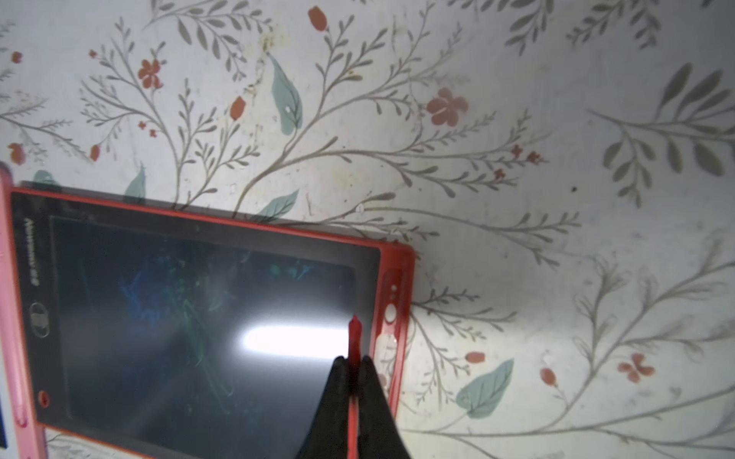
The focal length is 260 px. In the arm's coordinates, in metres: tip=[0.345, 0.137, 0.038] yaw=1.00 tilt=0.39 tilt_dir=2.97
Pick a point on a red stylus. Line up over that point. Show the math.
Red stylus: pixel (354, 333)
Where the gripper would land: (366, 334)
Error right in the picture ~ -0.003 m
Error up in the picture ~ 0.011 m
Picture right, in the arm's axes = (cos(yaw), sin(yaw)) = (cos(1.00), sin(1.00)) = (0.540, 0.841)
Picture up, in the arm's axes = (-sin(yaw), cos(yaw)) = (-0.841, 0.540)
Move = error right * picture right + error up * picture up = -0.003 * (0.540, 0.841) + 0.011 * (-0.841, 0.540) = (-0.011, 0.003) m
Goal = tip + move = (0.345, 0.137) + (-0.011, 0.003) = (0.334, 0.140) m
Distance to move = sqrt((-0.011)**2 + 0.003**2) = 0.011 m
Already lined up (within 0.02 m)? 0.011 < 0.02, so yes
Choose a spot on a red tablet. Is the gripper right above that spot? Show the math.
Red tablet: pixel (158, 317)
Where the gripper would land: (366, 334)
Error right in the picture ~ -0.114 m
Error up in the picture ~ -0.002 m
Picture right, in the arm's axes = (cos(yaw), sin(yaw)) = (cos(1.00), sin(1.00)) = (0.540, 0.841)
Picture up, in the arm's axes = (-sin(yaw), cos(yaw)) = (-0.841, 0.540)
Move = error right * picture right + error up * picture up = -0.114 * (0.540, 0.841) + (-0.002) * (-0.841, 0.540) = (-0.060, -0.097) m
Goal = tip + move = (0.345, 0.137) + (-0.060, -0.097) = (0.285, 0.040) m
Distance to move = sqrt((-0.060)**2 + (-0.097)**2) = 0.114 m
Lined up (within 0.02 m)? 0.114 >= 0.02, so no
